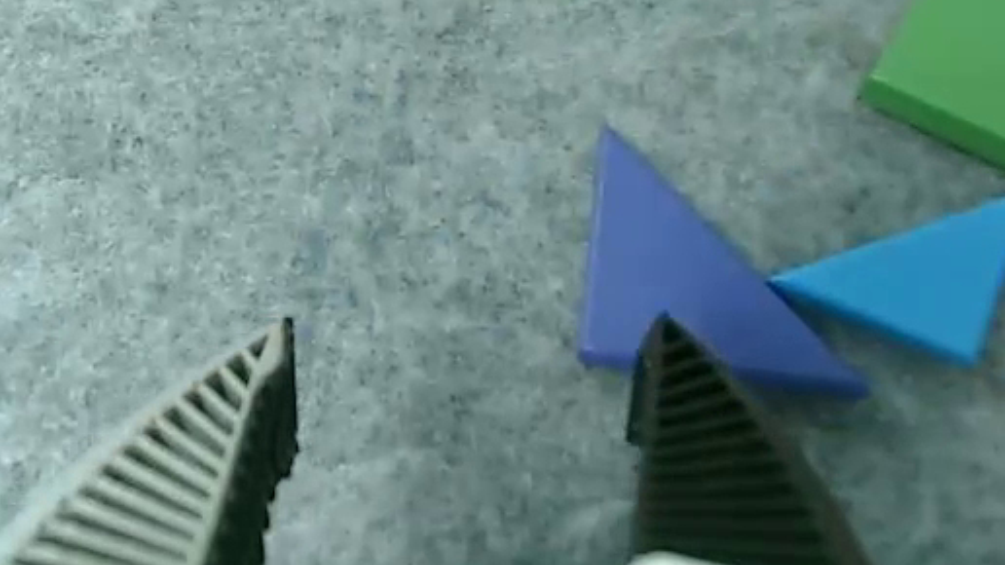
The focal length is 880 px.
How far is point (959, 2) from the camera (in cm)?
15.2
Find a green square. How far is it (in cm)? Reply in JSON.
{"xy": [953, 57], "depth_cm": 14.9}
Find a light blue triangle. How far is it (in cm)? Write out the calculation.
Location: (924, 283)
Edges: (890, 236), (931, 354)
Size in the image = sqrt((931 - 890)**2 + (354 - 236)**2) = 125 px
Physical size ~ 1.9 cm
Distance = focal length * physical size / size in the image = 880 * 1.9 / 125 = 13.4 cm
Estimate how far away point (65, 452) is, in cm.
16.2
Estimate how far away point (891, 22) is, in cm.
16.5
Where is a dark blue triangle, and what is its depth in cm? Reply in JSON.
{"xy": [670, 262], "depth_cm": 14.6}
